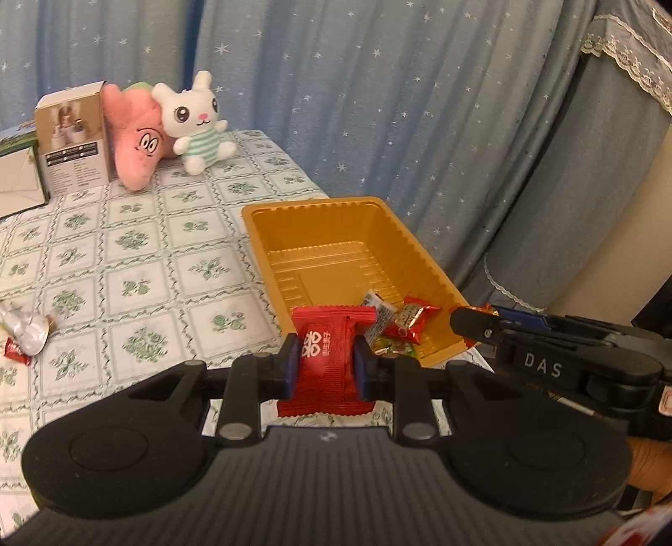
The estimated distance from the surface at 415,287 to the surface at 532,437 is thirty-seven centimetres.
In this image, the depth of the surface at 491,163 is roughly one hundred centimetres.
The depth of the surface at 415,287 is forty-one centimetres.
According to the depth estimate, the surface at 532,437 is five centimetres from the camera.
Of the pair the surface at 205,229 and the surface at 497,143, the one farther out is the surface at 497,143.
